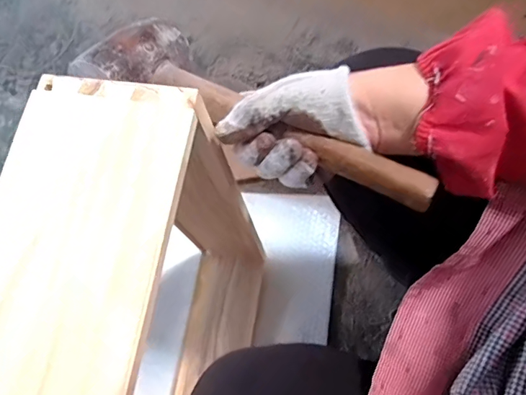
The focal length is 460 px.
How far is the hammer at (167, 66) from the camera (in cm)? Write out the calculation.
Edges: (115, 30), (426, 210)
Physical span across the line of sight: about 27.9 cm
Span in the image = sqrt((426 - 115)^2 + (210 - 30)^2) = 359 px
Depth = focal length * physical span / span in the image = 460 * 27.9 / 359 = 35.7 cm
